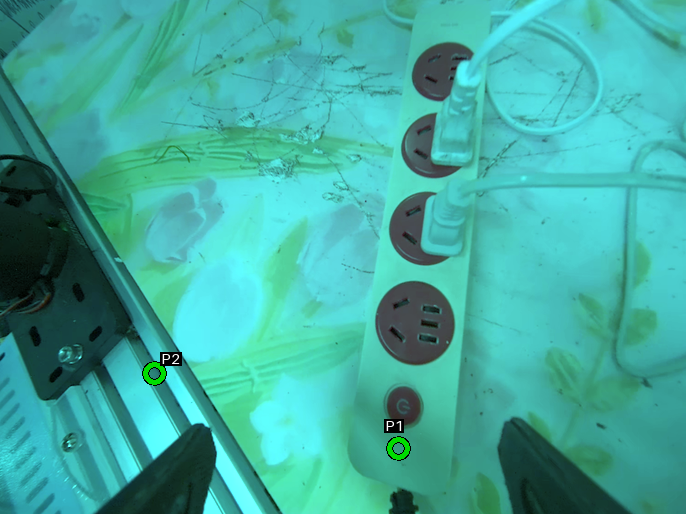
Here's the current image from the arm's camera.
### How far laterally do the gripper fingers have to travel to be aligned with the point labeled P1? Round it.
Right: 2 cm.

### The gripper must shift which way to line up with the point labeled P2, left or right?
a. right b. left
b

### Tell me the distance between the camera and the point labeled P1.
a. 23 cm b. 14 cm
b

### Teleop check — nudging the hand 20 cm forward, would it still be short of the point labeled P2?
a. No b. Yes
a

